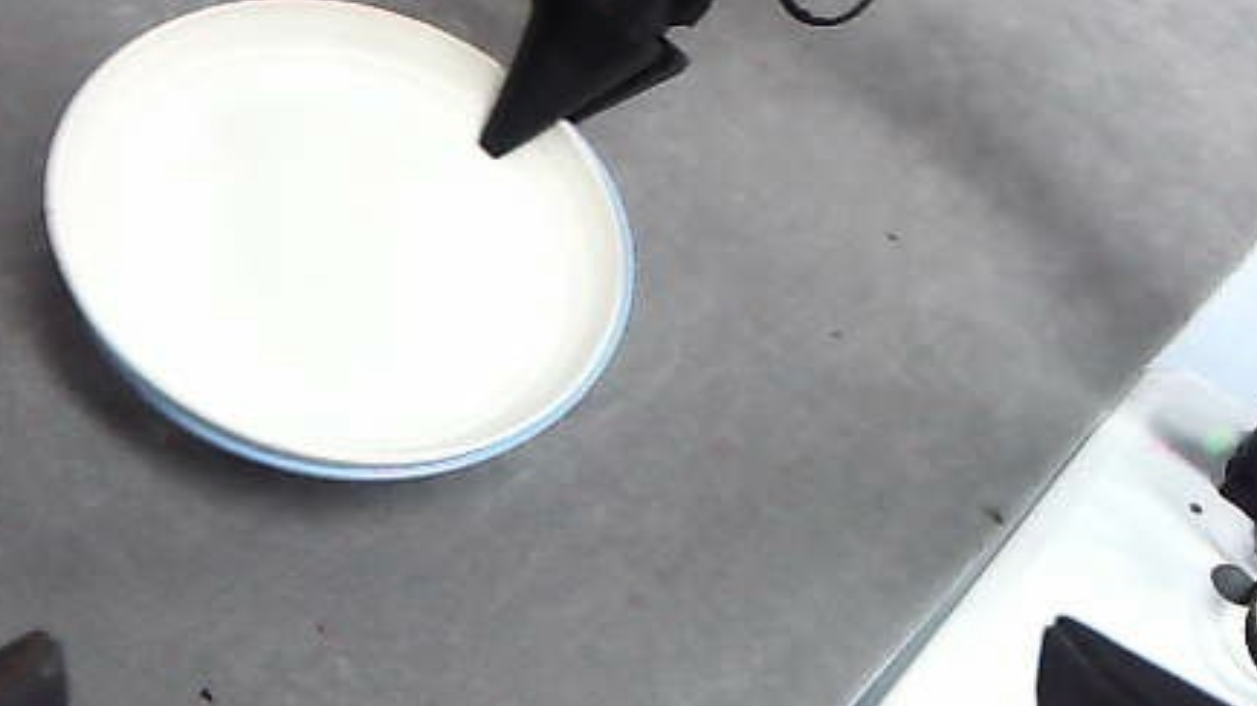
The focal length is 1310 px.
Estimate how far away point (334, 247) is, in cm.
51.0
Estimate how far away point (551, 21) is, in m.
0.50
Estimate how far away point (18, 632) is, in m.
0.43
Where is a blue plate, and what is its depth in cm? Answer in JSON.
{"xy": [369, 467], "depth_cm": 44.6}
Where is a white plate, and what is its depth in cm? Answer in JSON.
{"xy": [334, 227], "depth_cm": 51.5}
